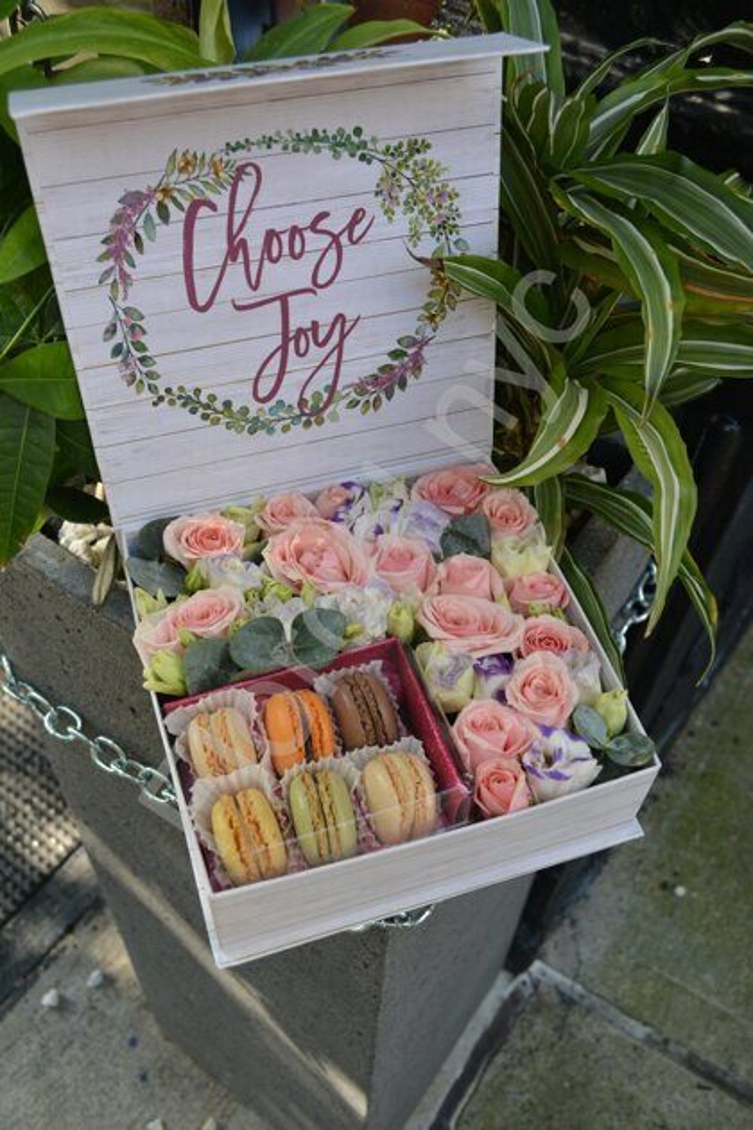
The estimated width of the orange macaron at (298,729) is 37 mm.
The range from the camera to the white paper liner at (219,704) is 870 mm.
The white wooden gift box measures 224 mm across.
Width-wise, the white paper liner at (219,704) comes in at 50 mm.
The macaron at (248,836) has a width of 44 mm.
